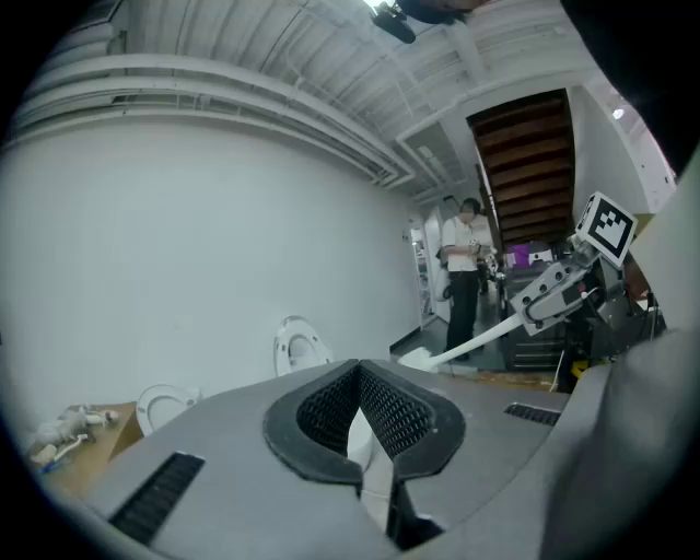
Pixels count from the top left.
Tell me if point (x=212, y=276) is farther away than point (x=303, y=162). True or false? False.
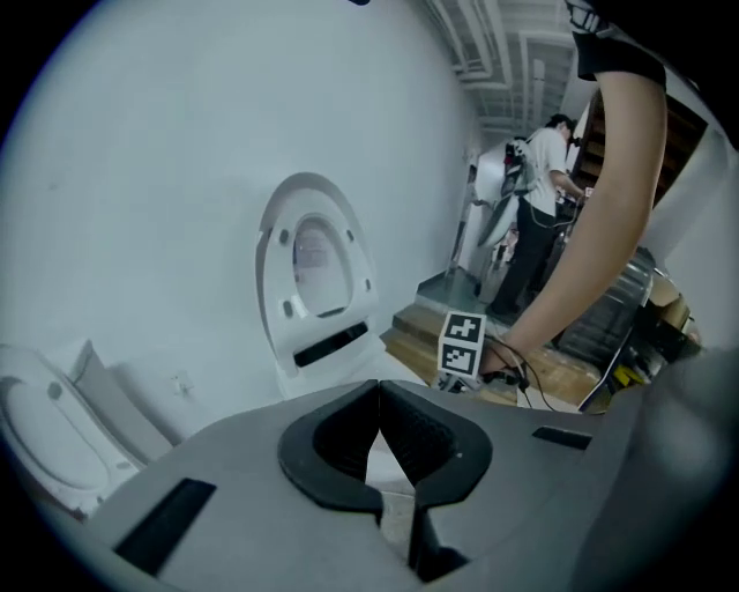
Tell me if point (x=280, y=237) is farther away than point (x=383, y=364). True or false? False.
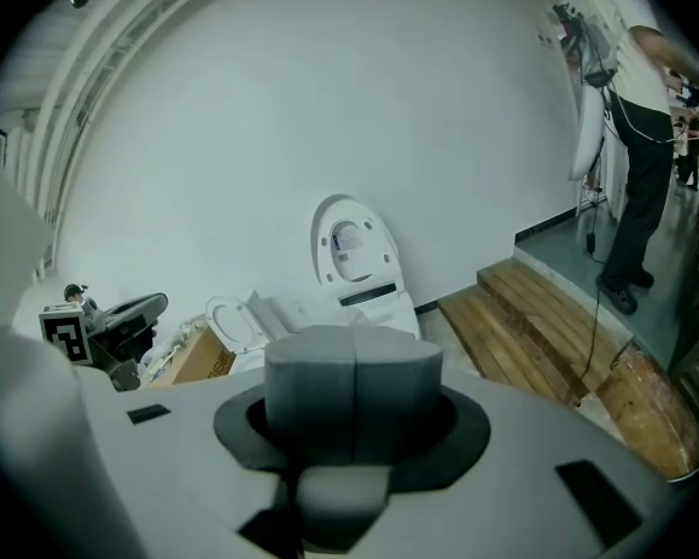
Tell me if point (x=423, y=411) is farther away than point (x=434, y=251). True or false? False.
